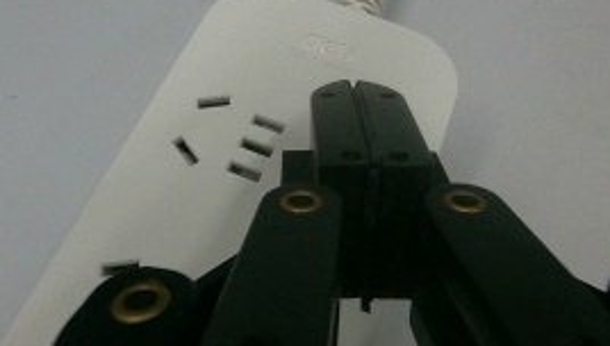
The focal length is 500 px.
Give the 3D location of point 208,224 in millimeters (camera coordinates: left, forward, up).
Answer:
(21, 108, -11)

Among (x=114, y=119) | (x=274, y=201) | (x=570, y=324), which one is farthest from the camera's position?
(x=114, y=119)

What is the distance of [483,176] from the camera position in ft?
0.474

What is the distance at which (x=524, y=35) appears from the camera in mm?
164

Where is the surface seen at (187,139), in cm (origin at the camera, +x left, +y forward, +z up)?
(2.7, 11.6, 0.8)

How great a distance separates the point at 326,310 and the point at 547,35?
147mm

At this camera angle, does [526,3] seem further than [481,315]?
Yes

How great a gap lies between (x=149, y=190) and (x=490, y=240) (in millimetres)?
74

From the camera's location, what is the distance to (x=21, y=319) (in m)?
0.101

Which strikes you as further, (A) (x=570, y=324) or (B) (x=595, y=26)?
(B) (x=595, y=26)

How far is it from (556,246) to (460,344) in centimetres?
8.4

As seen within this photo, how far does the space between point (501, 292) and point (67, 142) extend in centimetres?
13.3

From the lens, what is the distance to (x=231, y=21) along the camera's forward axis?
128 mm

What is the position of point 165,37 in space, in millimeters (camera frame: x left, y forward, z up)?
(47, 166, 46)

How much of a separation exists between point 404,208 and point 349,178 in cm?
1.1

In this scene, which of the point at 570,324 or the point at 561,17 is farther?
the point at 561,17

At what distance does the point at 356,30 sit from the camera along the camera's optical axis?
0.127 meters

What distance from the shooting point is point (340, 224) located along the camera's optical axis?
0.073 meters

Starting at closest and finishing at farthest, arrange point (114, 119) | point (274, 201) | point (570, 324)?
point (570, 324) → point (274, 201) → point (114, 119)

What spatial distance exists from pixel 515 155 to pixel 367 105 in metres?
0.072

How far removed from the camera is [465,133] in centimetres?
15.0

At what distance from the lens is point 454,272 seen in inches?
2.67

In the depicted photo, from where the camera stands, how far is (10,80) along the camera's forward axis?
0.159 m
